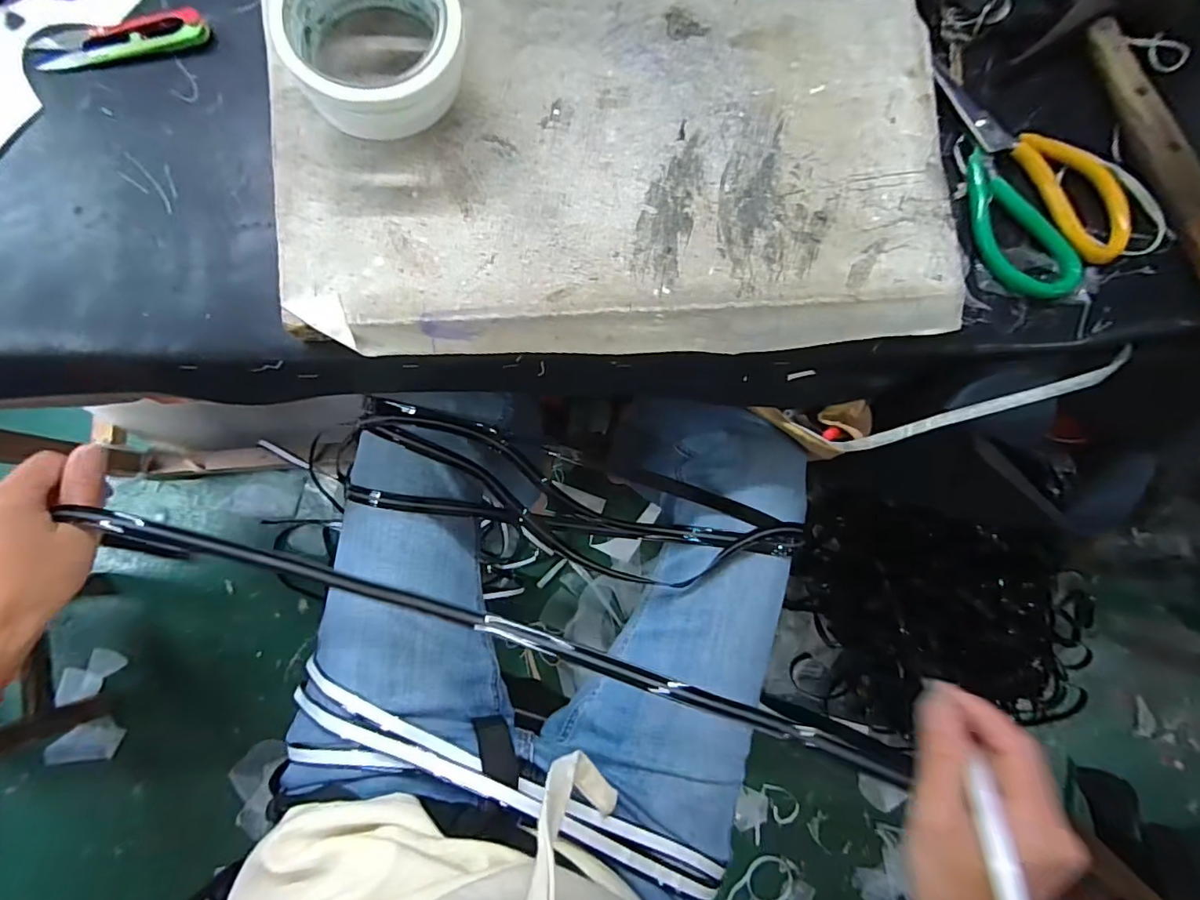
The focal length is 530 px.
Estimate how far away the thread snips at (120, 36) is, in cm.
32.0
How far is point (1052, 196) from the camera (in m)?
0.34
